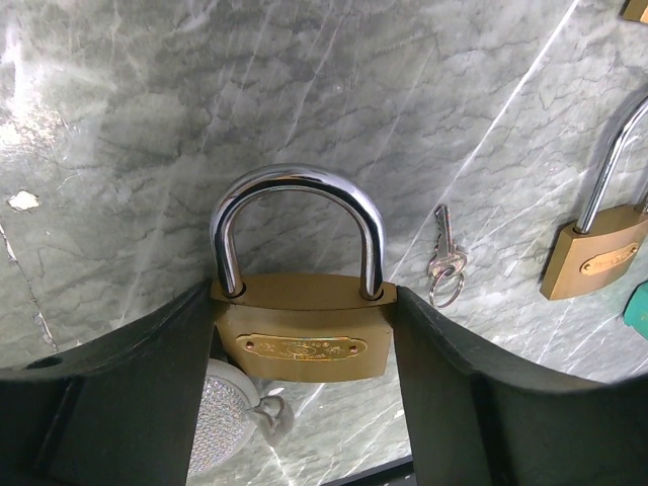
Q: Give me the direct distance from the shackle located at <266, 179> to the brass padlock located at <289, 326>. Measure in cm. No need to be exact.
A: 5 cm
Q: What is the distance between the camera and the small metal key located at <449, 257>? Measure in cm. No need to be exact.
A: 19 cm
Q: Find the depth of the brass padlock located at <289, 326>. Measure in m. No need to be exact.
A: 0.14 m
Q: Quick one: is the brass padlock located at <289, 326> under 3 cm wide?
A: no
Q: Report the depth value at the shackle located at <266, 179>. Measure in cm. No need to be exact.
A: 11 cm
